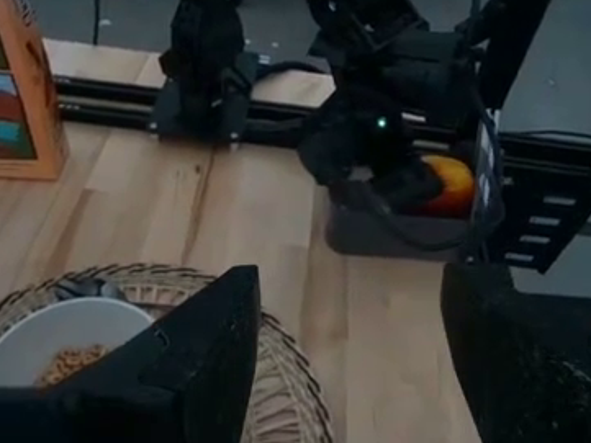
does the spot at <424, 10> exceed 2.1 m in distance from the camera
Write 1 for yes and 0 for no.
1
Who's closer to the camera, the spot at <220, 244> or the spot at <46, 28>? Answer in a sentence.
The nearer to the camera, of the spot at <220, 244> and the spot at <46, 28>, is the spot at <220, 244>.
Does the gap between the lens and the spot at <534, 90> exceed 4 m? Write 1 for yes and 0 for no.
0
